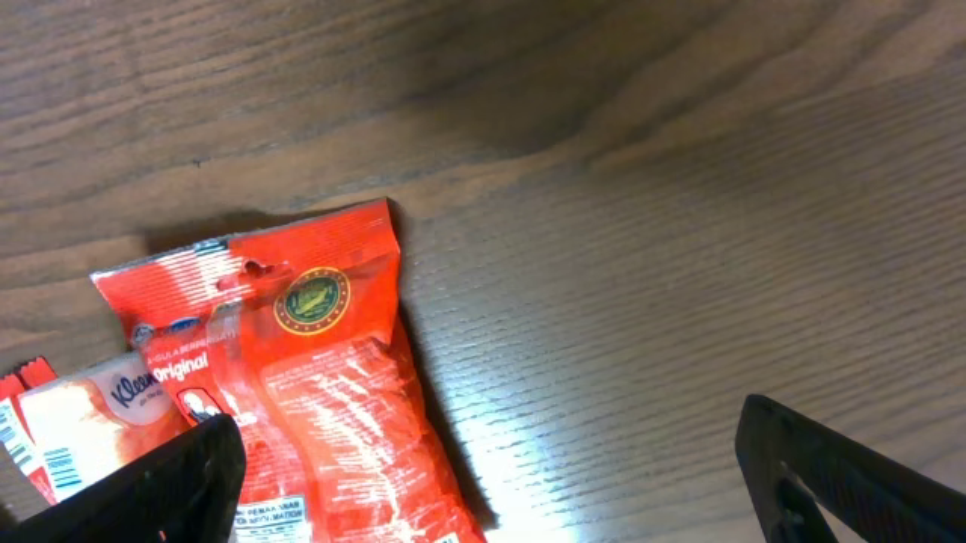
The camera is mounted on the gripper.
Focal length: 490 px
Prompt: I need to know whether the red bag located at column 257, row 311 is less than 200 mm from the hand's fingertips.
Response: yes

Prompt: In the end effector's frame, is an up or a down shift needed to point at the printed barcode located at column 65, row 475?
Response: Shift down.

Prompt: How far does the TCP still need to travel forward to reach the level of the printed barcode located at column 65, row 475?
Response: About 2 in, forward only.

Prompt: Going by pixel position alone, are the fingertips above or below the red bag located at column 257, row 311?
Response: In the 2D image, the fingertips are below the red bag located at column 257, row 311.

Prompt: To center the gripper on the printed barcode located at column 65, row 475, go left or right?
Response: The answer is left.

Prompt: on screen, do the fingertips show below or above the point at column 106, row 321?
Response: The fingertips appear below the point at column 106, row 321 in the 2D image.

